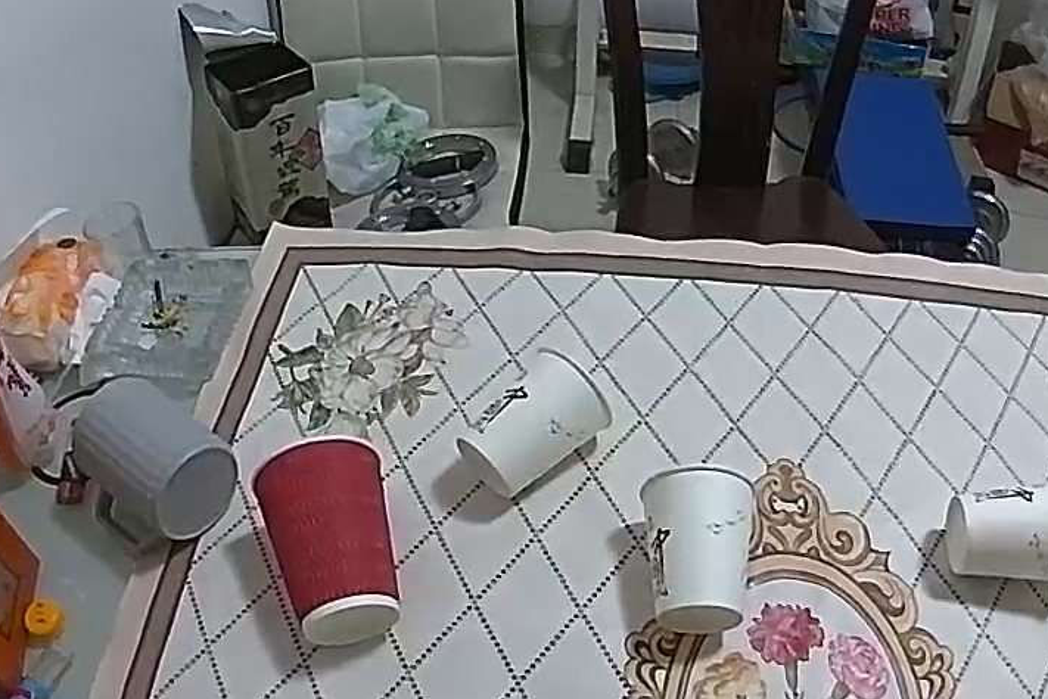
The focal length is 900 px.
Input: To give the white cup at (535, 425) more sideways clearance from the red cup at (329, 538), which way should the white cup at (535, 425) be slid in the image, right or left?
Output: right
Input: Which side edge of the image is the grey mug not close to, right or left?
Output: right
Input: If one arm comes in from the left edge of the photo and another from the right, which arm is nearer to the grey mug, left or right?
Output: left
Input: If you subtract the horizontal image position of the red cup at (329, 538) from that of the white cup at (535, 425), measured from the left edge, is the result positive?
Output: yes
